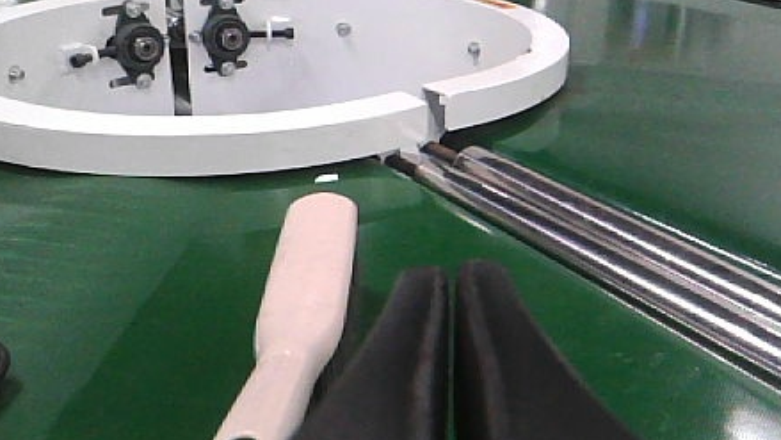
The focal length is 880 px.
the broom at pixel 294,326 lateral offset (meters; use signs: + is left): 0.06
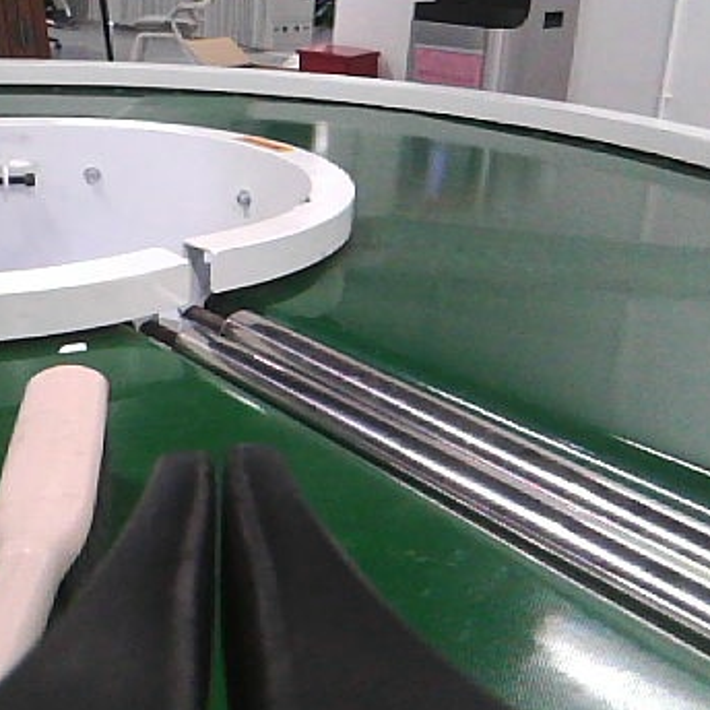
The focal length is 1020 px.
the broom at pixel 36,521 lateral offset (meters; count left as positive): 0.06
